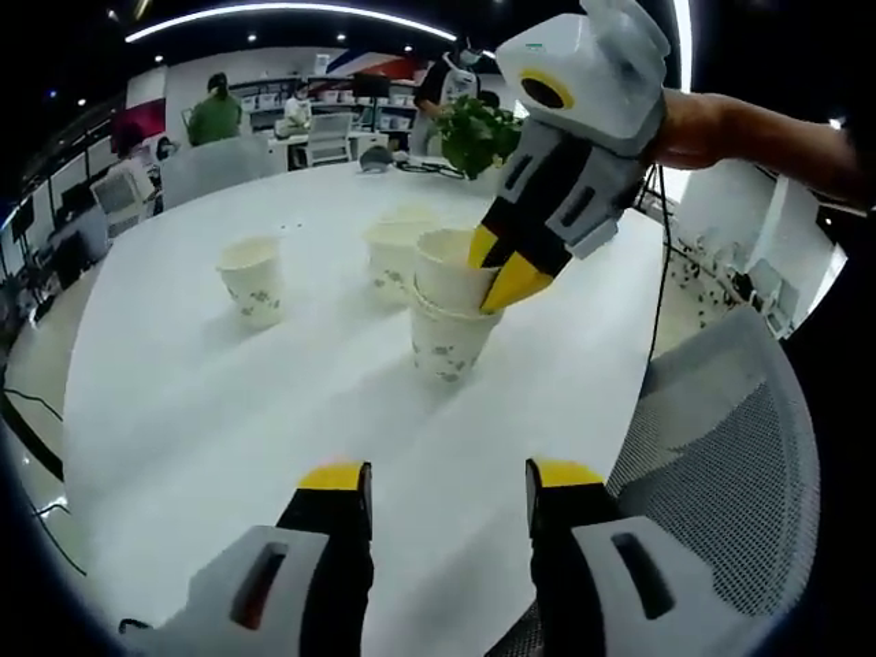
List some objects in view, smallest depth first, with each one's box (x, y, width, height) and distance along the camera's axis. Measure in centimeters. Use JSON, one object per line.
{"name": "green potted plant", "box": [435, 97, 86, 84], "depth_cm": 65.3}
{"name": "white office chair", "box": [301, 114, 54, 53], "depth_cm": 233.5}

